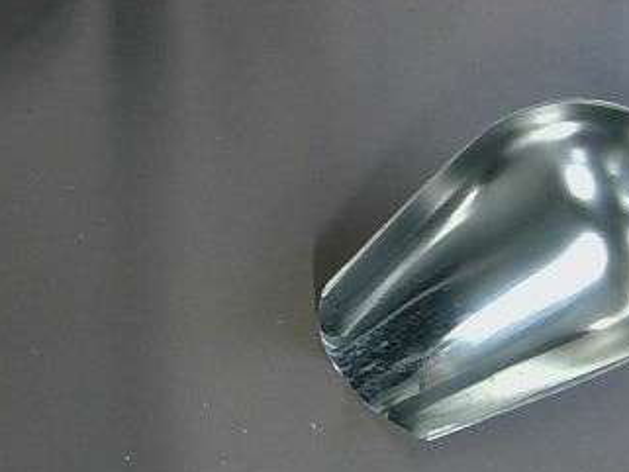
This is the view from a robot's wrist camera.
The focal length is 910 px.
the surface at x=359, y=378 z-depth	35.9 cm
the steel scoop seen at x=526, y=269 → the surface at x=67, y=169 length	18.3 cm
the steel scoop seen at x=526, y=269 depth	35.0 cm
